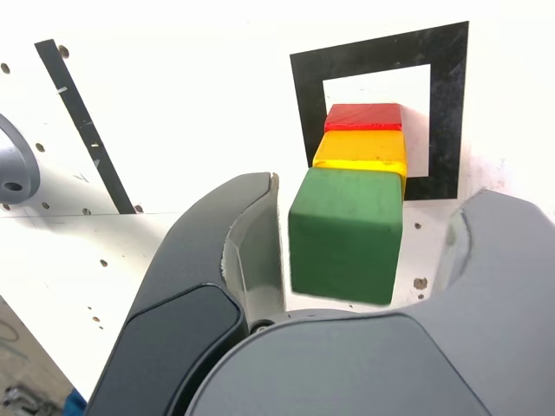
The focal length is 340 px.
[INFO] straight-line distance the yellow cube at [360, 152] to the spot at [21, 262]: 0.450m
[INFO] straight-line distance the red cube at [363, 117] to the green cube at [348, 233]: 0.095m
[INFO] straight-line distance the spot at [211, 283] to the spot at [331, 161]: 0.091m
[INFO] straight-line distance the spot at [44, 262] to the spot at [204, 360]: 0.431m
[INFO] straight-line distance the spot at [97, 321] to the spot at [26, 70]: 0.314m
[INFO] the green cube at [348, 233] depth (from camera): 0.112m
